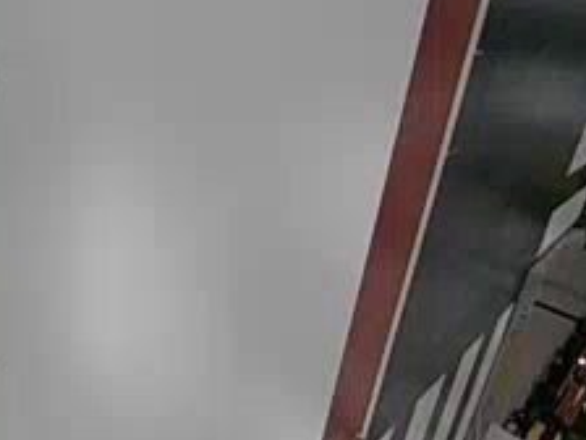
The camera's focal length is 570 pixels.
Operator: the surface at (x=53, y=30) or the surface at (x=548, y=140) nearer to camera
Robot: surface at (x=53, y=30)
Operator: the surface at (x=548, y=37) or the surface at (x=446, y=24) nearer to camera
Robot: surface at (x=446, y=24)
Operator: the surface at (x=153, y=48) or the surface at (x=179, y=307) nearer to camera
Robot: surface at (x=153, y=48)
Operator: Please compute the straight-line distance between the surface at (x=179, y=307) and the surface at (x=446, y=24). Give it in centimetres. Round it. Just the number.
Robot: 249
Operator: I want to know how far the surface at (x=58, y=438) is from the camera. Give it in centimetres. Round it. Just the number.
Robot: 30
